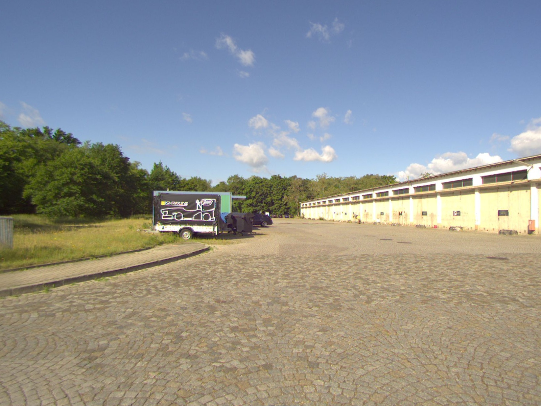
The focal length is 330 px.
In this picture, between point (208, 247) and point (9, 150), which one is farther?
point (9, 150)

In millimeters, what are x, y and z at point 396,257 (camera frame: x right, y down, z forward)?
(4045, 1707, 10614)

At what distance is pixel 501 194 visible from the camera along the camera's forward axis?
27465 mm

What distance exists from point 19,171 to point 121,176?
49.9 ft

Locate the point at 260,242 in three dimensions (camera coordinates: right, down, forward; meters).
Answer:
(-0.46, 1.79, 15.65)

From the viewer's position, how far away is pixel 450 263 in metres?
9.43

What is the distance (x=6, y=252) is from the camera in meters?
8.69

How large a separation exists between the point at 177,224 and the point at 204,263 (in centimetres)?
813

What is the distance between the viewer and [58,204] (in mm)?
42602

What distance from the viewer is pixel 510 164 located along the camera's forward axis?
2632cm

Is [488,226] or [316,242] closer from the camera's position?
[316,242]

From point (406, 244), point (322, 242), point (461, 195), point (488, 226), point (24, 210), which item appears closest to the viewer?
point (406, 244)

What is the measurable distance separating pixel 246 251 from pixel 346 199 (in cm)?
5747

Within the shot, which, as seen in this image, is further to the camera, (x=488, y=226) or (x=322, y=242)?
(x=488, y=226)

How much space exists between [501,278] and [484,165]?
26634 millimetres

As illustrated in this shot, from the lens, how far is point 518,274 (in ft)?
25.8

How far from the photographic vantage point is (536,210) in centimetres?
2410

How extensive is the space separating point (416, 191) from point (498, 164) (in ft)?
43.2

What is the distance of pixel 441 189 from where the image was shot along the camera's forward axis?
3555 centimetres

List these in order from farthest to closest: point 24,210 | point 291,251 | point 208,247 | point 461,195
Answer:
point 24,210, point 461,195, point 208,247, point 291,251

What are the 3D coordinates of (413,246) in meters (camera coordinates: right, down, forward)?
(6.16, 1.82, 14.20)

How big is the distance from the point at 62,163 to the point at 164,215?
34799 millimetres

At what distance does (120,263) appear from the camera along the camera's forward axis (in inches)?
364
